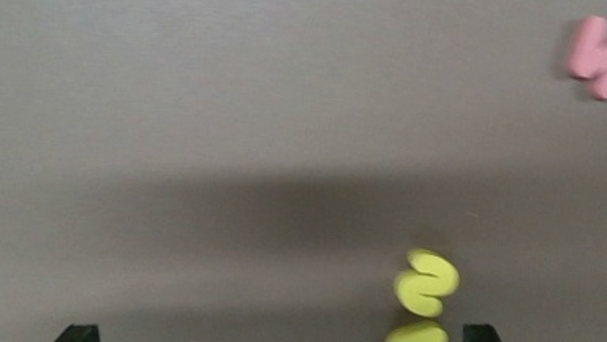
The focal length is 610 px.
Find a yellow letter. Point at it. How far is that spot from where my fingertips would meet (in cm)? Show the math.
Where the fingertips would meet: pixel (282, 337), depth ≈ 16.4 cm
Yellow letter: pixel (433, 279), depth ≈ 24.4 cm
Ahead = object depth − fingertip depth = 24.4 − 16.4 = 8.0 cm
Right of the fingertips ≈ 5.5 cm
Down from the fingertips ≈ 0.7 cm
Distance = √(ahead² + right² + down²) = √(8.0² + 5.5² + 0.7²) = 9.7 cm
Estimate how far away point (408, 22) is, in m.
0.24
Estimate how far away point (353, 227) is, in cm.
24.6
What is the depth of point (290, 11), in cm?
23.7
